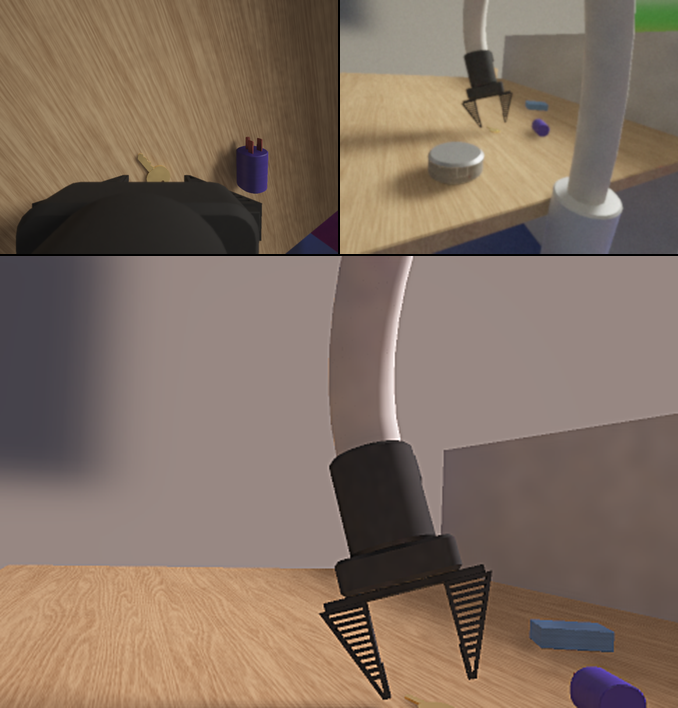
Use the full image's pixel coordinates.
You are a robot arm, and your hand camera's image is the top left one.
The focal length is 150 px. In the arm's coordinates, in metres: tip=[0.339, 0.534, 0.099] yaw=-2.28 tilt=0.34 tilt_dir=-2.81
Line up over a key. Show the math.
Key: pixel (154, 171)
Spot straight below the gripper: (154, 172)
Gap right in the image ≈ 0.001 m
Gap up in the image ≈ 0.002 m
Image right, in the arm's axes = (cos(yaw), sin(yaw)) = (cos(-2.28), sin(-2.28)) = (-0.651, -0.759)
Image up, in the arm's axes = (-sin(yaw), cos(yaw)) = (0.759, -0.651)
Move = gap right · image right + gap up · image up = 0.001 · (-0.651, -0.759) + 0.002 · (0.759, -0.651) = (0.001, -0.002) m
Goal = tip + move = (0.339, 0.534) + (0.001, -0.002) = (0.340, 0.532) m
Distance to move = √(0.001² + (-0.002)²) = 0.002 m
Lined up before moving (within 0.02 m)? 0.002 < 0.02, so yes
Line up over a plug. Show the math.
Plug: pixel (252, 167)
Spot straight below the gripper: (154, 172)
Gap right in the image ≈ 0.106 m
Gap up in the image ≈ 0.005 m
Image right, in the arm's axes = (cos(yaw), sin(yaw)) = (cos(-2.28), sin(-2.28)) = (-0.651, -0.759)
Image up, in the arm's axes = (-sin(yaw), cos(yaw)) = (0.759, -0.651)
Move = gap right · image right + gap up · image up = 0.106 · (-0.651, -0.759) + 0.005 · (0.759, -0.651) = (-0.065, -0.084) m
Goal = tip + move = (0.339, 0.534) + (-0.065, -0.084) = (0.274, 0.450) m
Distance to move = √((-0.065)² + (-0.084)²) = 0.106 m
Lined up before moving (within 0.02 m)? 0.106 ≥ 0.02, so no
